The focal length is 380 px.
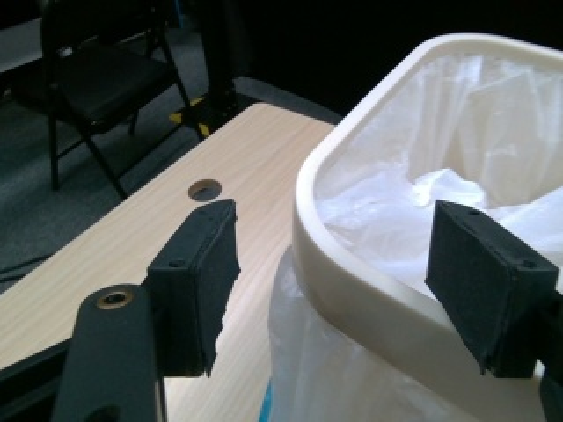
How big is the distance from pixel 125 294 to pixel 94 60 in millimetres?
1511

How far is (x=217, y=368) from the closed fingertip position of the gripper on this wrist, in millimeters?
320

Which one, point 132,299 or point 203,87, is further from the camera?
point 203,87

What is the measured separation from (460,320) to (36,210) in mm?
1664

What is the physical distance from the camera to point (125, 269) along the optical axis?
472mm

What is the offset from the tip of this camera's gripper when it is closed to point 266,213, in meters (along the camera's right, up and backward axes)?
(-0.036, 0.003, -0.418)

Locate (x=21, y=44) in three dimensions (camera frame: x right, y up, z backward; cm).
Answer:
(-114.2, 73.4, -172.4)

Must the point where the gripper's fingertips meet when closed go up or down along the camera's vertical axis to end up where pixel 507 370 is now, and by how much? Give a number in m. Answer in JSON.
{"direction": "down", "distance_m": 0.024}

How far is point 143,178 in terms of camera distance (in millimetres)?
1549

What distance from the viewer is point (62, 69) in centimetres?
129.6

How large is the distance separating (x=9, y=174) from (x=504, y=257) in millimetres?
1919

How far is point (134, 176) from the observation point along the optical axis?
1.558 meters

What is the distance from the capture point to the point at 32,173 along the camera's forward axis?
159.7 centimetres

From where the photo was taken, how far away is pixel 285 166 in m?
0.599

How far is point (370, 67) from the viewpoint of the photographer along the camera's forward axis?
1371 mm

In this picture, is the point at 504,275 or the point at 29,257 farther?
the point at 29,257

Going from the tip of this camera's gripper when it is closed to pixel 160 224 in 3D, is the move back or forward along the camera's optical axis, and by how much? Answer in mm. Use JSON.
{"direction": "forward", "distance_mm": 412}

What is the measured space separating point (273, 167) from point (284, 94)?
1221 mm

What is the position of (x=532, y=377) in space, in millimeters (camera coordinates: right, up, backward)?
(49, -32, -71)

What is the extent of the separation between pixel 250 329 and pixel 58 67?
129.2 centimetres

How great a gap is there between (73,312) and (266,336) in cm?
22.0

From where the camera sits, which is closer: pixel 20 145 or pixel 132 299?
pixel 132 299

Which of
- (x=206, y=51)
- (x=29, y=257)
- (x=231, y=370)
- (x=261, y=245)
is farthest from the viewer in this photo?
(x=206, y=51)

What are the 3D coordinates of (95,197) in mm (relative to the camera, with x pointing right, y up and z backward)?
(-706, 50, -1487)

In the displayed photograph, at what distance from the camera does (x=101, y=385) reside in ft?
0.172

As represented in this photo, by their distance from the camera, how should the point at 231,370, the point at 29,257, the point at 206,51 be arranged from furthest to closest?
1. the point at 206,51
2. the point at 29,257
3. the point at 231,370

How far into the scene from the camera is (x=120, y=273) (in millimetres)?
468
